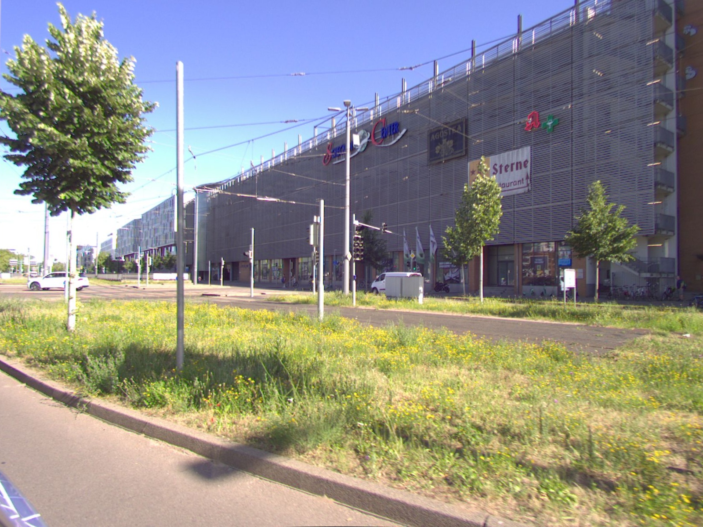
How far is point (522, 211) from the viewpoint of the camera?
130 feet

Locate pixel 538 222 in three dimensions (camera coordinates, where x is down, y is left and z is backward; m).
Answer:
(-3.52, -16.54, -39.05)

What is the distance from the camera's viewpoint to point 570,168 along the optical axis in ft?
119

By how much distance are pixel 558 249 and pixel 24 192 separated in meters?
37.7

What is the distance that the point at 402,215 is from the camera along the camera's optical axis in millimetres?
52598

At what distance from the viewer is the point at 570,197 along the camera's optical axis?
36.3m

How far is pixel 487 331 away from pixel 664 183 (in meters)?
28.2

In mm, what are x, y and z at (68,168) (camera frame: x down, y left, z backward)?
(-1814, 5568, -8499)

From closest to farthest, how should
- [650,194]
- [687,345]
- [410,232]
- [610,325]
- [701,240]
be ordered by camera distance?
[687,345] < [610,325] < [650,194] < [701,240] < [410,232]

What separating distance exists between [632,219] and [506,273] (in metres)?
13.2

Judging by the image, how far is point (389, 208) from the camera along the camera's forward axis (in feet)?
179

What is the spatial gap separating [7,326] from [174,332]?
12.3 feet

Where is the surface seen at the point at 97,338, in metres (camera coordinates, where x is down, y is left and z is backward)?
(1.58, 5.52, -9.41)

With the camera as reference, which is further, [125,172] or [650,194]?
[650,194]

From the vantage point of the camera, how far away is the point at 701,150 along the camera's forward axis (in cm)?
3416

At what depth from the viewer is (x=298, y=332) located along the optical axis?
38.3ft

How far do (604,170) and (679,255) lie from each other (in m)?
8.77

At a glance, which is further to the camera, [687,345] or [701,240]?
[701,240]

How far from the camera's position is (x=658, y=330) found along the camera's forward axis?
13.1 m

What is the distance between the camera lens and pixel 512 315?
55.8 ft

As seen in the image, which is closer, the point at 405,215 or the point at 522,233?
the point at 522,233

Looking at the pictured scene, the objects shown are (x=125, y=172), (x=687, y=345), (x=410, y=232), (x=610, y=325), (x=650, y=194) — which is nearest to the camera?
(x=125, y=172)

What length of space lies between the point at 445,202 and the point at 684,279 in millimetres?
21991
